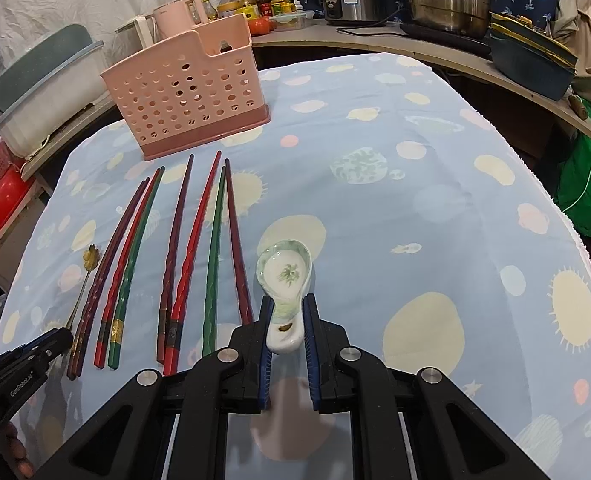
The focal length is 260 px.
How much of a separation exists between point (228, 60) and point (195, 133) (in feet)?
0.337

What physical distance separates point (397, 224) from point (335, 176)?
0.072 metres

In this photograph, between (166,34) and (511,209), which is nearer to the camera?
(511,209)

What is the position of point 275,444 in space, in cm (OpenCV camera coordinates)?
(-1.0, 10.8, 10.8)

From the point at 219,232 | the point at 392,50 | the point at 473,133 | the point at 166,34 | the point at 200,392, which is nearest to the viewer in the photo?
the point at 200,392

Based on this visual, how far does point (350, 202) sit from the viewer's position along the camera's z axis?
7.89 inches

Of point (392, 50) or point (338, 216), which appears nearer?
point (338, 216)

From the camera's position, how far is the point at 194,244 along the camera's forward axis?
0.202m

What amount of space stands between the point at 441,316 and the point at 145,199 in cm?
29.3

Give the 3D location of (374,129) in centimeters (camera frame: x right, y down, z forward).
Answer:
(8.4, -11.6, 25.4)

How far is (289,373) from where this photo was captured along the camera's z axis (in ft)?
0.440

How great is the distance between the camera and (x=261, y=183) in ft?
0.776

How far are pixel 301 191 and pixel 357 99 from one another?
179 mm

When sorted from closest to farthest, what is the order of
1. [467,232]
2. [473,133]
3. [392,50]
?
[467,232], [473,133], [392,50]

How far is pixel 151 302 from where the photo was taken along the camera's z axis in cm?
17.8

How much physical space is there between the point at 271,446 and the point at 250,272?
0.115m

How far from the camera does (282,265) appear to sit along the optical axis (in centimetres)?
14.9

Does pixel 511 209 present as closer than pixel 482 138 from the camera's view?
Yes

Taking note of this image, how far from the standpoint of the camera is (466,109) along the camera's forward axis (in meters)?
0.268

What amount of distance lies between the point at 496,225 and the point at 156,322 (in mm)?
264

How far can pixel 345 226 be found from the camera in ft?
0.617

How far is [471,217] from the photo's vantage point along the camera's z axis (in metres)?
0.167

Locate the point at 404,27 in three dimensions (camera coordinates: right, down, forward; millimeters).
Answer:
(316, -609, 525)
